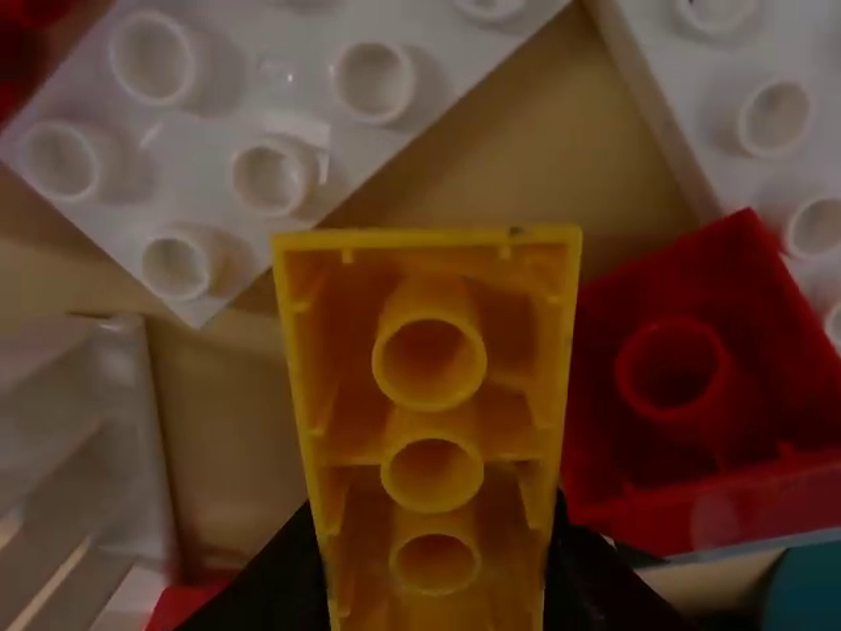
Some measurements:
lateral move to align with the red block located at [683, 383] (metres; count right as positive): +0.035
gripper translation to the yellow block located at [434, 395] (metres; count right and down and forward as positive): +0.000, -0.036, -0.016
EE-frame vertical error the red block located at [683, 383] (metres; positive means down): -0.034
